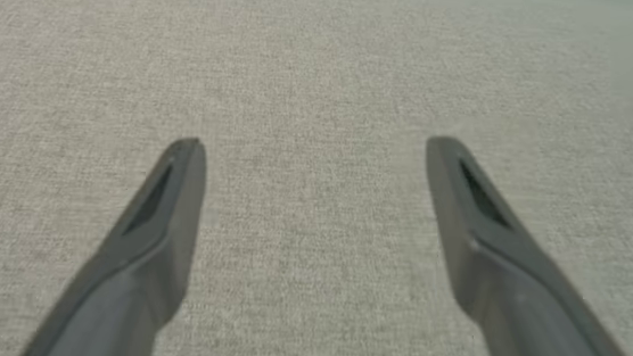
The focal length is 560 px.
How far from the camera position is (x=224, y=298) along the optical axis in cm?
18.6

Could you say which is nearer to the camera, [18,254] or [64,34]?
[18,254]

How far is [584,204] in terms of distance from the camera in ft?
0.789

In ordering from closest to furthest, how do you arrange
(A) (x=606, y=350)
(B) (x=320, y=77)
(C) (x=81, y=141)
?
(A) (x=606, y=350) < (C) (x=81, y=141) < (B) (x=320, y=77)

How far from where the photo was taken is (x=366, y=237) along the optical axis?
0.211 metres

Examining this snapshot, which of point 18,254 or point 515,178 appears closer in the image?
point 18,254

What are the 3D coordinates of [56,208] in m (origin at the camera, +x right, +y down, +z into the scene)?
(-0.093, 0.011, 0.202)

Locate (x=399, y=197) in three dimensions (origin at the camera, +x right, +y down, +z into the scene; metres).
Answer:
(0.033, 0.007, 0.228)

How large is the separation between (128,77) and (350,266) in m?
0.143

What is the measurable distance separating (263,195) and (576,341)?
0.162 meters

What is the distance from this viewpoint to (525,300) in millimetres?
72

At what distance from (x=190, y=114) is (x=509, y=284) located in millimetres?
197

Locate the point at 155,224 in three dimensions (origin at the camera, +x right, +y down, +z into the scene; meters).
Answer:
(-0.024, 0.007, 0.083)

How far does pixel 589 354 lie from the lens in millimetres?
65

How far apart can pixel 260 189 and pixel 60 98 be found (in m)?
0.103

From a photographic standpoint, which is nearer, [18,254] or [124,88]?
[18,254]

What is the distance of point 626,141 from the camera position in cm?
27.9

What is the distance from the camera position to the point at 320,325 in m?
0.184

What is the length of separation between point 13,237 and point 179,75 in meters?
0.110

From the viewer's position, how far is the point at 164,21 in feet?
1.018

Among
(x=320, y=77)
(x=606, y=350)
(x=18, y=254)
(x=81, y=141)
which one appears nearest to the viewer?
(x=606, y=350)

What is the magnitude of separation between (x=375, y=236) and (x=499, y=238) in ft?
0.433

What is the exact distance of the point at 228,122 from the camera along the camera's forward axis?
24.8cm
